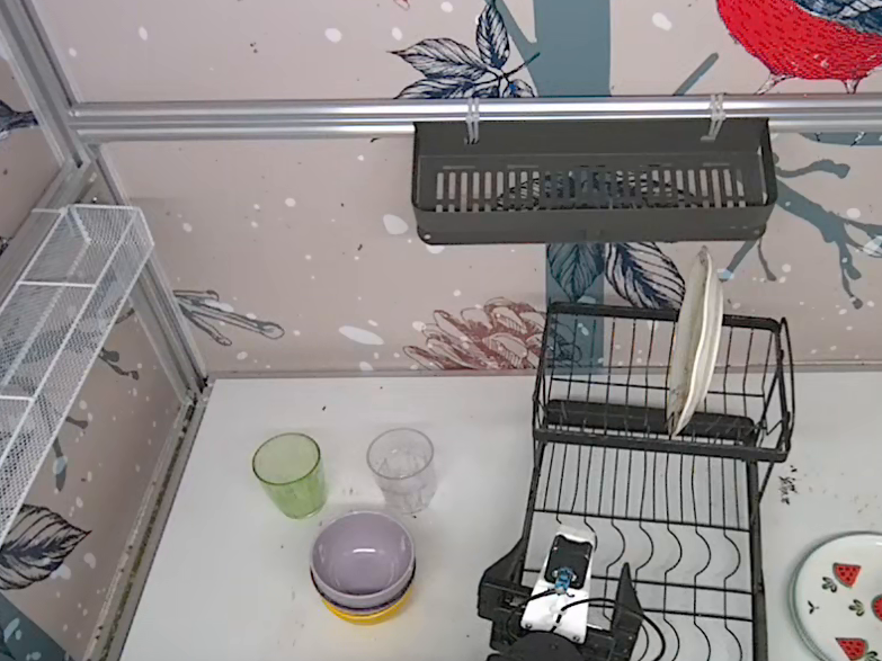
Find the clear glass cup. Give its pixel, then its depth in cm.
(401, 458), 108.5 cm
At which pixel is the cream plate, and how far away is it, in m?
(696, 355), 0.766 m
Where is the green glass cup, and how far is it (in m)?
(288, 465), 1.027 m
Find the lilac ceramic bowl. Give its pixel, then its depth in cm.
(365, 561), 95.2 cm
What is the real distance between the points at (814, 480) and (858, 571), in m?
0.159
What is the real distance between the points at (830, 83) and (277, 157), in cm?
67.1
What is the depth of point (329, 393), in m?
1.230
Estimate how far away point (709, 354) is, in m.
0.777
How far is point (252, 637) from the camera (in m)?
0.966
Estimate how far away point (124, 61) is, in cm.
91.5
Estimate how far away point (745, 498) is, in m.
1.051
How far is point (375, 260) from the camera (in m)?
1.122
